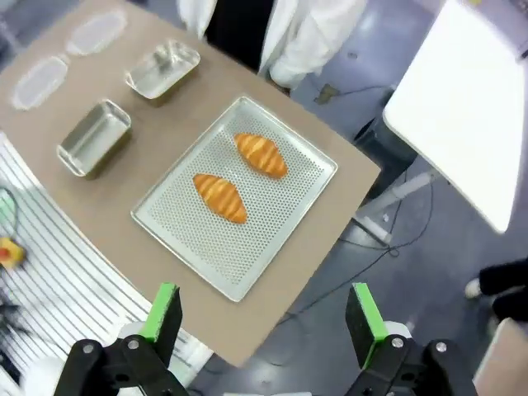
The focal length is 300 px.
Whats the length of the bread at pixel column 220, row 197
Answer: 14.4 centimeters
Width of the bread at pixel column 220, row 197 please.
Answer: 6.8 centimeters
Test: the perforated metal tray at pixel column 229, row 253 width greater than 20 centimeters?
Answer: yes
